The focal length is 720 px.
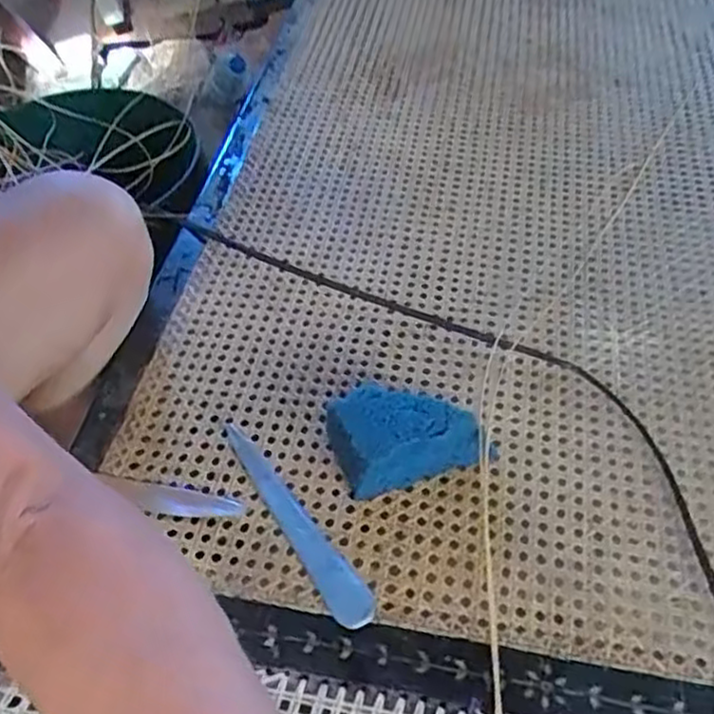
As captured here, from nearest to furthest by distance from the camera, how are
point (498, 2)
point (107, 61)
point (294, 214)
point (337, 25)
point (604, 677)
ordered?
1. point (604, 677)
2. point (294, 214)
3. point (337, 25)
4. point (498, 2)
5. point (107, 61)

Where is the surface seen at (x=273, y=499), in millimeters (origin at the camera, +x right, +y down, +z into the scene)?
(-63, 108, 542)

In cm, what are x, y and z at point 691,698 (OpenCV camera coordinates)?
(21.0, 21.5, 45.2)

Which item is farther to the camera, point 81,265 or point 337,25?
point 337,25

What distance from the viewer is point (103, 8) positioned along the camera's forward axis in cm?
167.0

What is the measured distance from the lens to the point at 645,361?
61.7 centimetres

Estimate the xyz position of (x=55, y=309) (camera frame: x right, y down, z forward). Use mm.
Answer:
(-257, -41, 614)

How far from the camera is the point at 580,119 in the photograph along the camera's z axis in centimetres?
94.0

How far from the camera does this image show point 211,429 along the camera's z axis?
58.3 cm

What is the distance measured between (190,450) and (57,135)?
542 millimetres

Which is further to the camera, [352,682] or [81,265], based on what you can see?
[81,265]

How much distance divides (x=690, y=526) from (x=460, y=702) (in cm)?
21.4

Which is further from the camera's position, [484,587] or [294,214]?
[294,214]

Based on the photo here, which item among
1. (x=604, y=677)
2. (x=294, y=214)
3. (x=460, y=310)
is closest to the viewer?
(x=604, y=677)

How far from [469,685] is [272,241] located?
1.490 ft

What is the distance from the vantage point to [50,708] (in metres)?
0.281

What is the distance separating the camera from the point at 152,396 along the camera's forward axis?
1.977 ft

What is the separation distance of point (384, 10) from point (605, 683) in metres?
0.982

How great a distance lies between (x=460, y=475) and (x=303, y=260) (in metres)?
0.276

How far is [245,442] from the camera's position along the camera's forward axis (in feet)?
1.891

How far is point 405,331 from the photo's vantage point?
644 mm

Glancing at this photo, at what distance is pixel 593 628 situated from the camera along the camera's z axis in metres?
0.478

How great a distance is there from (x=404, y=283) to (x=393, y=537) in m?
0.267
